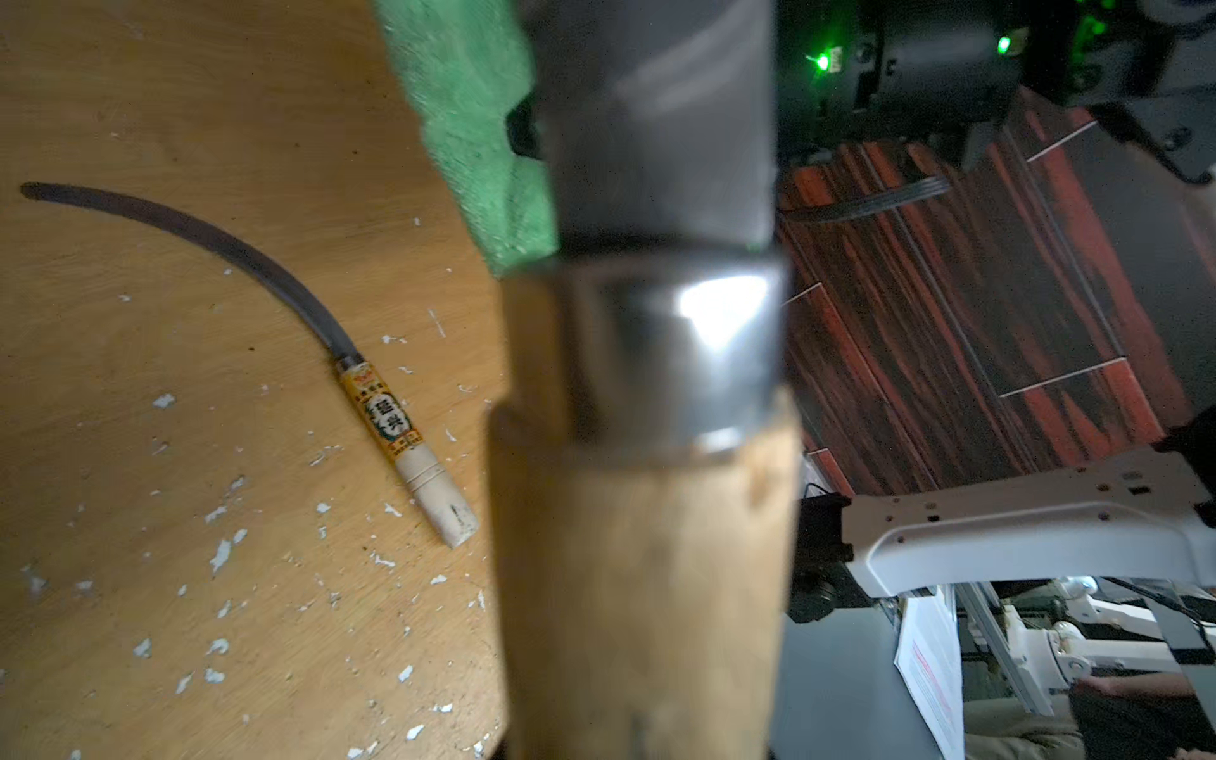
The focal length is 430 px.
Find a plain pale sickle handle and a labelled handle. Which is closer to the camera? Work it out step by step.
Plain pale sickle handle: pixel (593, 621), depth ≈ 5.6 cm
Labelled handle: pixel (428, 481), depth ≈ 27.5 cm
Compare the depths: 5.6 < 27.5
Closer to the camera: plain pale sickle handle
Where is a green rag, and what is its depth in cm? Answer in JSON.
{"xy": [458, 49], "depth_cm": 17.4}
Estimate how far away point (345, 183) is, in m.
0.330
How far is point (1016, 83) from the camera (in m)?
0.165
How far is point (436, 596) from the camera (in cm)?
27.5
